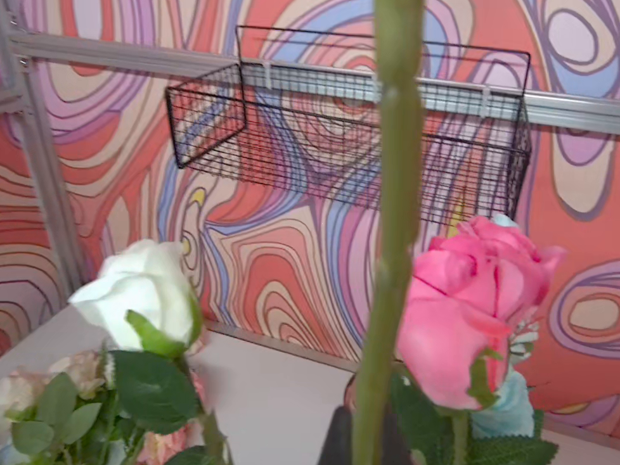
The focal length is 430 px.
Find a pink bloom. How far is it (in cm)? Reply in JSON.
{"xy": [480, 284], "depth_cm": 15.3}
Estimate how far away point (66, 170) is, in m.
0.803
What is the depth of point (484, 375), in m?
0.151
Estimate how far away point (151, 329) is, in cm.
20.7
